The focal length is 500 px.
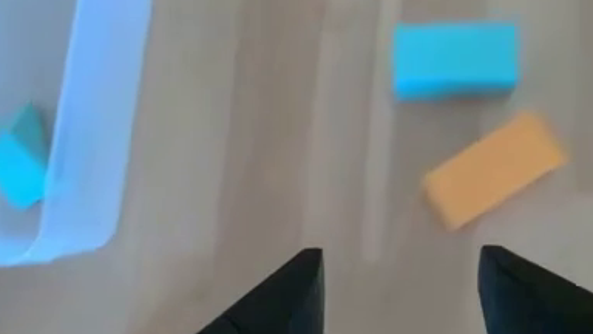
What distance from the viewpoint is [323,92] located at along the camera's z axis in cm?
28.9

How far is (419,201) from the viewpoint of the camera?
26.3cm

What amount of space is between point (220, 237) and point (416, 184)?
114mm

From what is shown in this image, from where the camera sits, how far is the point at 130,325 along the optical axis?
0.959 feet

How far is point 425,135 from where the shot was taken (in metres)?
0.269

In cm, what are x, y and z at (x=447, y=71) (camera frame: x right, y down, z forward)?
(7.5, -4.7, 24.6)

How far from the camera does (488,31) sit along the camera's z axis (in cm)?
24.3

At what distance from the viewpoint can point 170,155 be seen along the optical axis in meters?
0.306

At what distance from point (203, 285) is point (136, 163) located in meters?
0.085

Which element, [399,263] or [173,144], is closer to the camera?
[399,263]

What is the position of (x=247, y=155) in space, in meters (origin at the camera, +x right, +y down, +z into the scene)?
(-0.027, -0.006, 0.293)

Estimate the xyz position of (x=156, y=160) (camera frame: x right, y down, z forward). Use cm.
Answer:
(-8.2, -0.4, 30.8)

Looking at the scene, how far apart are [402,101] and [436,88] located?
0.024 metres

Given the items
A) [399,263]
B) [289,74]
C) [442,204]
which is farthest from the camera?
[289,74]

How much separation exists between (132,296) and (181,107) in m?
0.113

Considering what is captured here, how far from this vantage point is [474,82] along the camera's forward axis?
245mm

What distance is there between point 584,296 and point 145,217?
0.264 meters

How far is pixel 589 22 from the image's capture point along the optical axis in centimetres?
25.9

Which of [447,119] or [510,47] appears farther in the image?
[447,119]

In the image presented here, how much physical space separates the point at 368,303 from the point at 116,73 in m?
0.189

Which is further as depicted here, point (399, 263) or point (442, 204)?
point (399, 263)

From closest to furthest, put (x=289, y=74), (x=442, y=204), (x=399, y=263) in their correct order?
(x=442, y=204), (x=399, y=263), (x=289, y=74)

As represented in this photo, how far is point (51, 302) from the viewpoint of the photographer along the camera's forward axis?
0.307 meters
